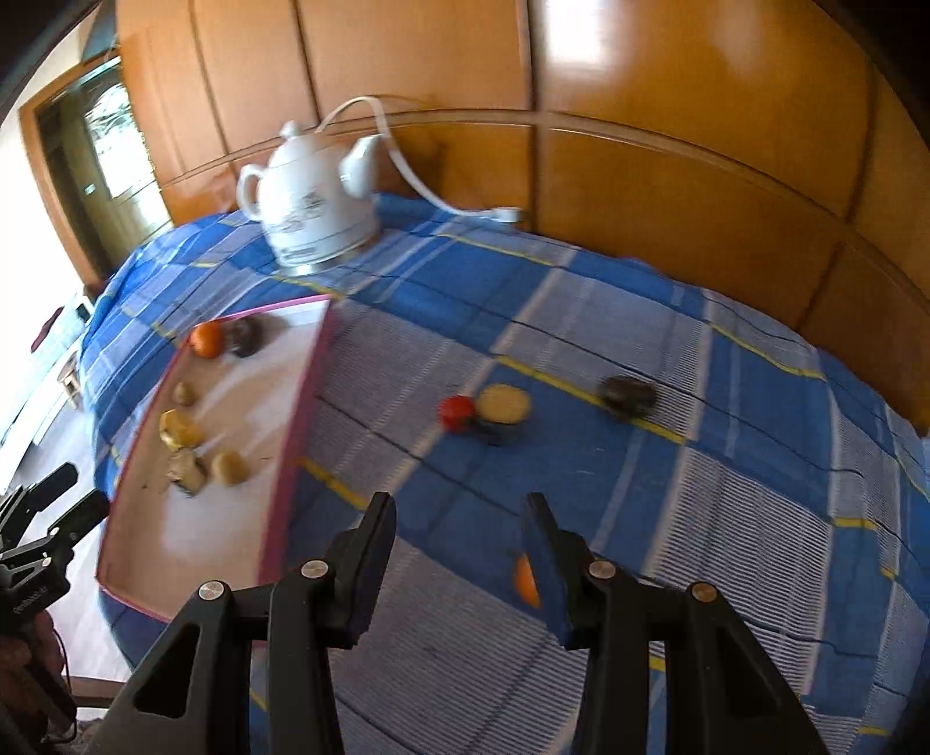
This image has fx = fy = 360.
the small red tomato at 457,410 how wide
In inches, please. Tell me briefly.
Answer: Maybe 1.0 inches.
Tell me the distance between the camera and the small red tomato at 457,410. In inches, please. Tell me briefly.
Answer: Estimated at 9.4 inches.
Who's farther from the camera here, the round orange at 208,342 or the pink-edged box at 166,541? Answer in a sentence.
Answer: The round orange sits farther back.
